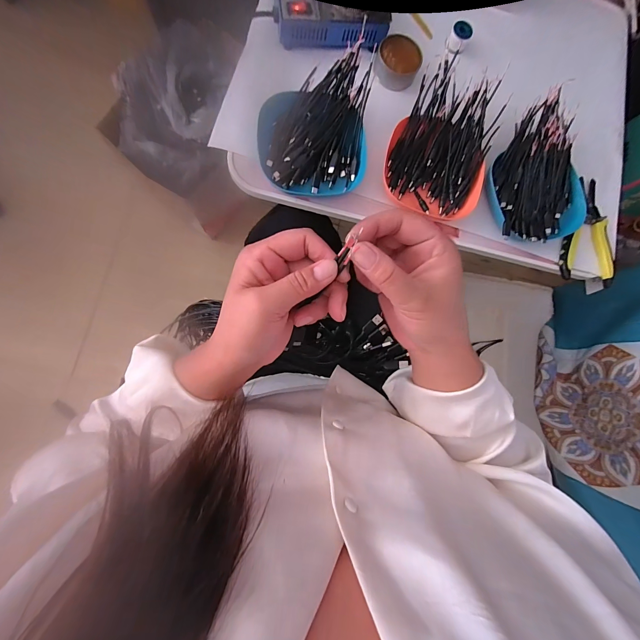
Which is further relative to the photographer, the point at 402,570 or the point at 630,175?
the point at 630,175

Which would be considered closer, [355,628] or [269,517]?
[355,628]

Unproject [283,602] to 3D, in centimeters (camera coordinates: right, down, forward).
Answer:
(-1.8, 14.1, 15.8)

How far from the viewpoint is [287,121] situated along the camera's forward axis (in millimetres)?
409

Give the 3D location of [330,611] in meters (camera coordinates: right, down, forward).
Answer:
(0.005, 0.151, 0.165)

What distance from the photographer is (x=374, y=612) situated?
0.527ft

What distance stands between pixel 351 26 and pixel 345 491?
1.806ft

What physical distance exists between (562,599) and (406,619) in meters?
0.100

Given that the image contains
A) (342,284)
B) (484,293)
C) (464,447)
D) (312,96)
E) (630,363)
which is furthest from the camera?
(484,293)

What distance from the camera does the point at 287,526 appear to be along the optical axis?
0.196 meters

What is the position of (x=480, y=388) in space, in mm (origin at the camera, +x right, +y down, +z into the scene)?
(139, 59, 274)

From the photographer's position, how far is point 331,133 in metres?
0.415

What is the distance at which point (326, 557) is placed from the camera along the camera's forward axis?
18.8cm

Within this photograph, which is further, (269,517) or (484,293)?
(484,293)

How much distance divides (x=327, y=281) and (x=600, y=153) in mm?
577

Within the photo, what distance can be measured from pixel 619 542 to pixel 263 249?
33.13 inches

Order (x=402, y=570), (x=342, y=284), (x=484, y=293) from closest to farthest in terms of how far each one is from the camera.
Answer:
(x=402, y=570)
(x=342, y=284)
(x=484, y=293)

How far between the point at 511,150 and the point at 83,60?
1557 mm

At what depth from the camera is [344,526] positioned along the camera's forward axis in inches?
7.79

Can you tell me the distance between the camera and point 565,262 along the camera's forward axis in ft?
1.521

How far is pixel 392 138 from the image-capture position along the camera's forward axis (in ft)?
1.376

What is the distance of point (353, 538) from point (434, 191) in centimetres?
42.6

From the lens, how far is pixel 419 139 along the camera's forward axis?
436 millimetres
